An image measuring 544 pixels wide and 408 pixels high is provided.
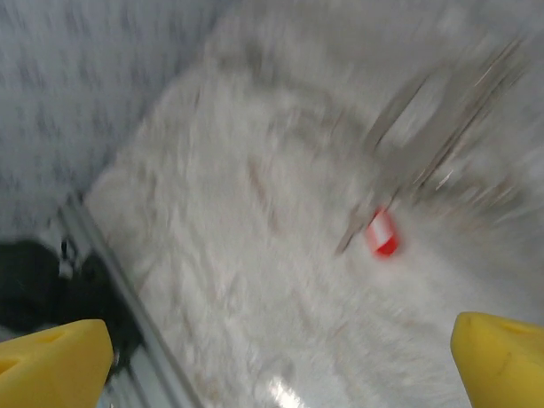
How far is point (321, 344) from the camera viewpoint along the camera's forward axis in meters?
0.28

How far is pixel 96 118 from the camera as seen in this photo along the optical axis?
0.65m

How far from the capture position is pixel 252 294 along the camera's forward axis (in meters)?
0.34

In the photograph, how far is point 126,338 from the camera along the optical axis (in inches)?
15.51

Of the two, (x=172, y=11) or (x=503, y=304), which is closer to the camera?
(x=503, y=304)

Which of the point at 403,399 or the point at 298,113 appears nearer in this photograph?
the point at 403,399

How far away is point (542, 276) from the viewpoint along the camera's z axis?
8.63 inches

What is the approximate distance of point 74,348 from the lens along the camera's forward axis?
0.263 feet

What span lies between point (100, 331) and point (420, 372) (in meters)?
0.22

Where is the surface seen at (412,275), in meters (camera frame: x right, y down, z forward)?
(0.108, 0.055, 0.264)

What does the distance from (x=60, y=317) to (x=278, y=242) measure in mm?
255

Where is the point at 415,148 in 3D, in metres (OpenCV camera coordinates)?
(0.130, -0.050, 0.309)

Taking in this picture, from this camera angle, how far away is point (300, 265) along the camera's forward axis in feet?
1.05

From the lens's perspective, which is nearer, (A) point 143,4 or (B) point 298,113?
(B) point 298,113

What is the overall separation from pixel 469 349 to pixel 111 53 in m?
0.70

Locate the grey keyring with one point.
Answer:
(433, 121)

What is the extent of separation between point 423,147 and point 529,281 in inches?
5.32

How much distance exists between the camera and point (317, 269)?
311 millimetres
